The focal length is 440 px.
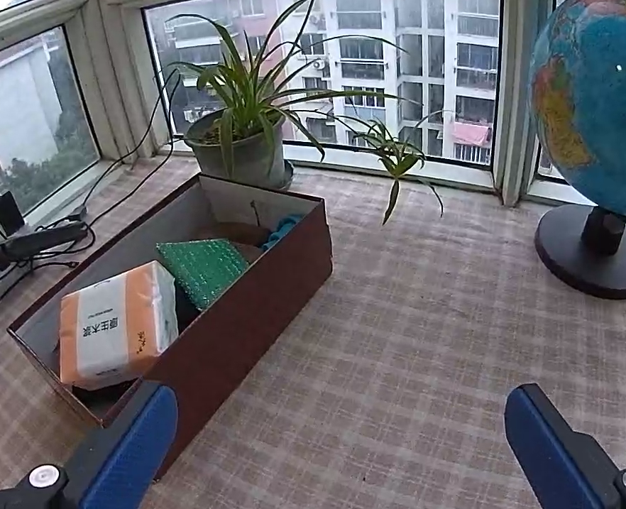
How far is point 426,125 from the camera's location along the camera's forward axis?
0.632 meters

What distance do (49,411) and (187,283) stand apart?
224 mm

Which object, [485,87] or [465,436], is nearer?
[465,436]

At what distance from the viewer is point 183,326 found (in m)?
0.367

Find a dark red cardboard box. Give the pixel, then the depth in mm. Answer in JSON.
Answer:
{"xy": [260, 312], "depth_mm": 407}

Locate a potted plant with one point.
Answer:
[242, 141]

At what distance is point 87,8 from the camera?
0.641 m

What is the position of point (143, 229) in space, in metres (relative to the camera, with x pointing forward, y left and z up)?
(0.485, 0.198, 0.029)

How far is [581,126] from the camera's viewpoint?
0.312 metres

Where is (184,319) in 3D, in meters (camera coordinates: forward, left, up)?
(0.373, 0.114, -0.056)

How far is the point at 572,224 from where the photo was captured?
0.510 meters

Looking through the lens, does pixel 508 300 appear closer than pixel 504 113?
Yes

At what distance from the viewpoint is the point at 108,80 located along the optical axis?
737 mm

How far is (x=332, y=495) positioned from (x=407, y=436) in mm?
82

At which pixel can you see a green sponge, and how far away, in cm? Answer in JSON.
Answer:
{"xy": [203, 267], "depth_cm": 41.7}

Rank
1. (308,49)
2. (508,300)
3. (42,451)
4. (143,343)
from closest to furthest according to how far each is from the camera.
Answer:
(143,343), (42,451), (508,300), (308,49)

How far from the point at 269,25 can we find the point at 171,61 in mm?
242

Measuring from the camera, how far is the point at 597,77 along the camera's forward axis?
0.920ft

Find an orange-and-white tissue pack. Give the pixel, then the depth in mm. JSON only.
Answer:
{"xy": [118, 326], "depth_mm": 323}

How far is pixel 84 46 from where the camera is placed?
0.683m

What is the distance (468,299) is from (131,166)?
704 millimetres
